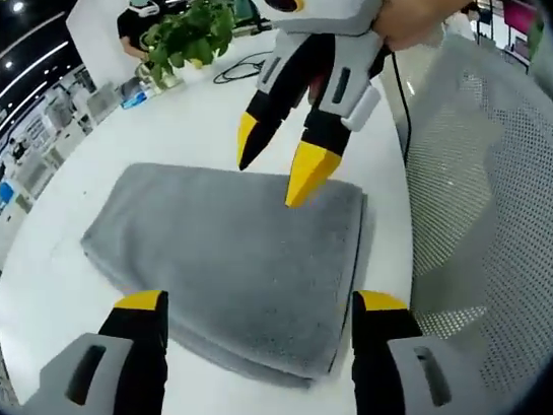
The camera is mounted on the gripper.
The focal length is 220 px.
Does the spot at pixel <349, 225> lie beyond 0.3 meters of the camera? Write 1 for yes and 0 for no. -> 0
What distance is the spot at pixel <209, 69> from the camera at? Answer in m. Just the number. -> 0.603
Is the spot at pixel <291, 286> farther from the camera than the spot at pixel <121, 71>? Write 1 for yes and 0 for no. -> 0
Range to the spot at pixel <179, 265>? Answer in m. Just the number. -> 0.201
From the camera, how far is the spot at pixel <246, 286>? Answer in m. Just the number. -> 0.177
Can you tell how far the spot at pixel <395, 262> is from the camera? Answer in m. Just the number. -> 0.162
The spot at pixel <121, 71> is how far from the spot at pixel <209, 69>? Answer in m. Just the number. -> 2.652
